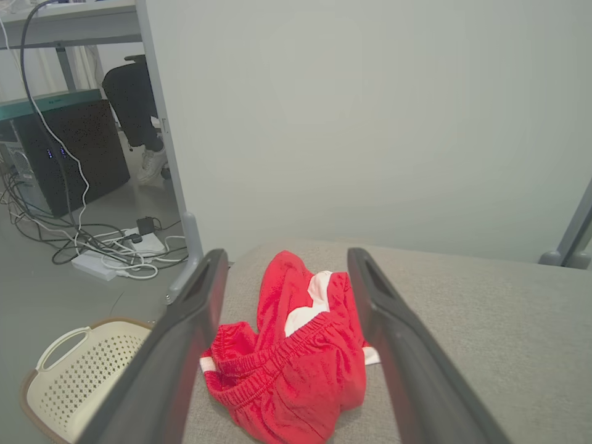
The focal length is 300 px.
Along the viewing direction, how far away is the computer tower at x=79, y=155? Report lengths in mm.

1539 mm

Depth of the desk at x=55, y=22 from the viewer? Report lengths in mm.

721 mm

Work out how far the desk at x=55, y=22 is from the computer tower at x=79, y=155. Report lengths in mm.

979 mm

